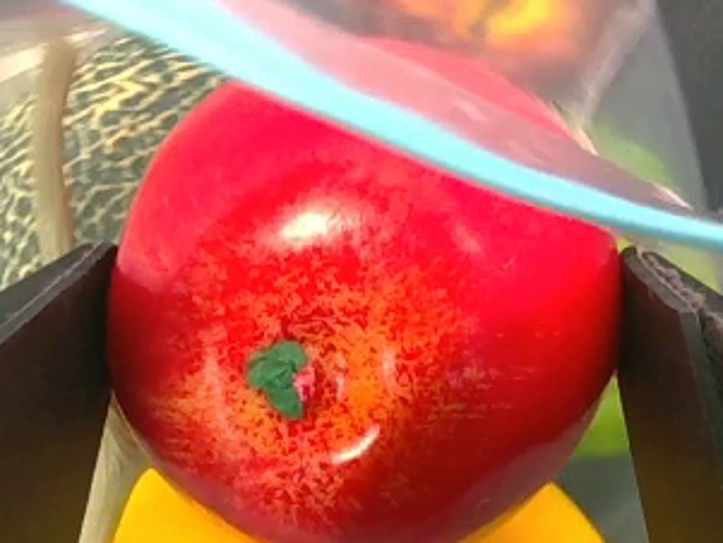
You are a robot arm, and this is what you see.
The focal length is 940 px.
Q: Please determine how far apart pixel (524,279) and pixel (515,308) are. In centimetres, please. Just the number.
A: 0.4
Q: Estimate, in the real 3D scene, the distance from pixel (380,174) to pixel (291,371). In centimetres, please. Just the number.
A: 2.8
Q: Checking: how far is pixel (291,371) from my camera right now (centimetres)? Just the number.
A: 12.0
Q: What is the distance between the camera and pixel (380,176) (centimetres)? Just the number.
A: 12.3
Q: I want to know how far pixel (524,279) is from the camera. In centimetres, please. Just the number.
A: 12.3
Q: What's the z-distance of pixel (692,464) from the camera (centimetres)? Just the number.
A: 11.5
Q: How far away from the viewer does pixel (20,313) sit (centimetres)? Just the number.
A: 11.3
